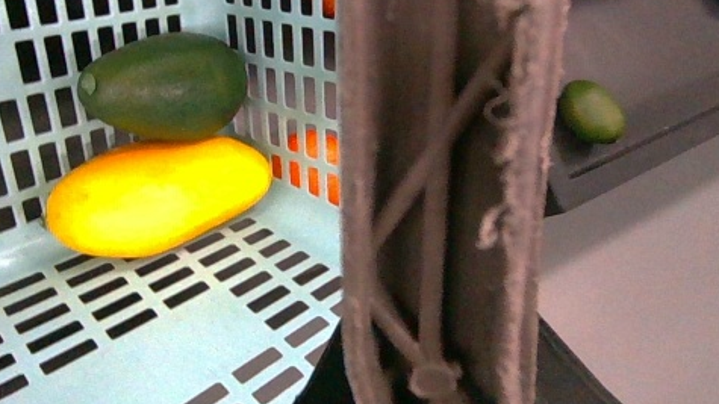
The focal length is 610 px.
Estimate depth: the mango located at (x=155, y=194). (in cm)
29.4 cm
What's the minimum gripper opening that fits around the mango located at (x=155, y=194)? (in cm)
5.5 cm
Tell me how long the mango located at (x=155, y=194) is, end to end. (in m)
0.112 m
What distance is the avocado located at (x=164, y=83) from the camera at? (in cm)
29.4 cm
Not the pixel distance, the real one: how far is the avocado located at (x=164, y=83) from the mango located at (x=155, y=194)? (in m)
0.054 m
